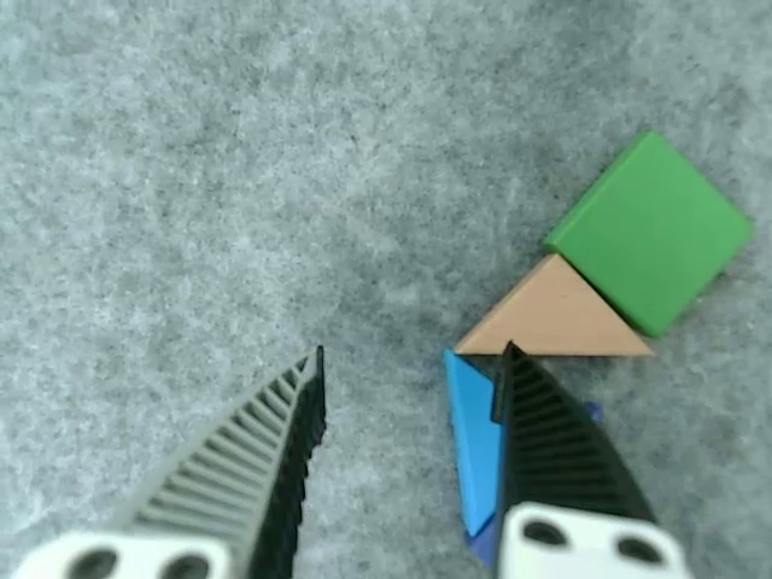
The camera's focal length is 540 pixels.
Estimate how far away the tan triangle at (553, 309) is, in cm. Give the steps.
True span ~ 2.4 cm
Opposite edges: (553, 253), (553, 354)
Apparent span = 354 - 253 = 101 px
Depth = focal length * true span / apparent span = 540 * 2.4 / 101 = 12.8 cm
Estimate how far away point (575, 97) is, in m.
0.133
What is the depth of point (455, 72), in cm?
13.3
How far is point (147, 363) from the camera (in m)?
0.140
